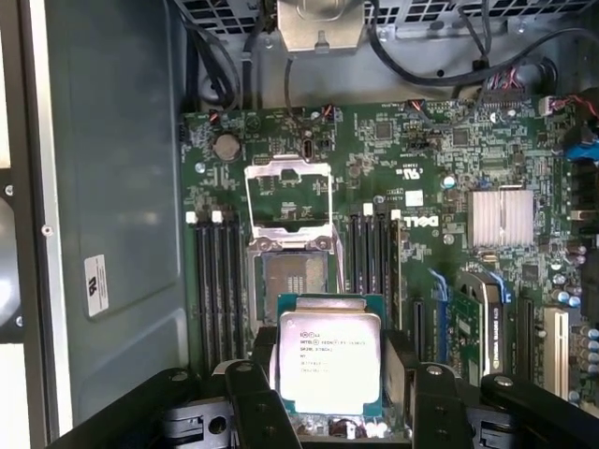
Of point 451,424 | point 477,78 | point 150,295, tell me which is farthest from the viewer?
point 477,78

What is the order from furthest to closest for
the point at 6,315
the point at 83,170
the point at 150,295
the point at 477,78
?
the point at 6,315 > the point at 477,78 > the point at 150,295 > the point at 83,170

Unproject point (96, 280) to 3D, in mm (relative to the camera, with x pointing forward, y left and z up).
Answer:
(191, 106, -27)

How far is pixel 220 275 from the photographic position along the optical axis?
297 mm

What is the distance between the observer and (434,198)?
0.285 meters

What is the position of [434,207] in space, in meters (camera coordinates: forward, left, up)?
(0.285, -0.104, 0.017)

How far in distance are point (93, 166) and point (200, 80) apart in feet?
0.519

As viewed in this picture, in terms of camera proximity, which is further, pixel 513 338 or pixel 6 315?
pixel 6 315

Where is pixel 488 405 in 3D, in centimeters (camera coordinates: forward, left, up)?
(10.2, -5.2, -4.9)

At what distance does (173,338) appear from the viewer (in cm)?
28.7

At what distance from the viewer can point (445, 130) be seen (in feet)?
0.923

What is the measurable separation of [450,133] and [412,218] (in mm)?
71

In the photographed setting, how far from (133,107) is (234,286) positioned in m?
0.149

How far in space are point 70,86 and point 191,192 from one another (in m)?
0.141

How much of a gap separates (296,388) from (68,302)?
0.367 ft

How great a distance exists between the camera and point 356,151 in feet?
0.942

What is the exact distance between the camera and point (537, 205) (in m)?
0.280

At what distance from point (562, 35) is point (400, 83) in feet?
0.405

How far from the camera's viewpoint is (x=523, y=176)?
0.918ft

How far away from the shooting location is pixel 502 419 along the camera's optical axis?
9.8cm

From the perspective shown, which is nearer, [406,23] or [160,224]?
[160,224]

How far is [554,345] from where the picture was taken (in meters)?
0.273

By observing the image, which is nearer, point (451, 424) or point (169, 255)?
point (451, 424)
